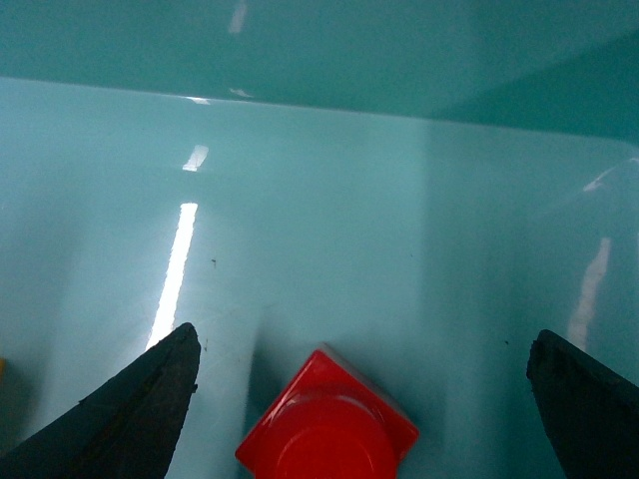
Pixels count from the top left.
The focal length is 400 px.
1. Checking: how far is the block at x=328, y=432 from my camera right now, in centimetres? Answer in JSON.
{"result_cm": 7.3}
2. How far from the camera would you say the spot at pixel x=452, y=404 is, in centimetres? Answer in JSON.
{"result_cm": 12.1}
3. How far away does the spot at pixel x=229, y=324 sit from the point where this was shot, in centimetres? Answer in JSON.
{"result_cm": 12.8}
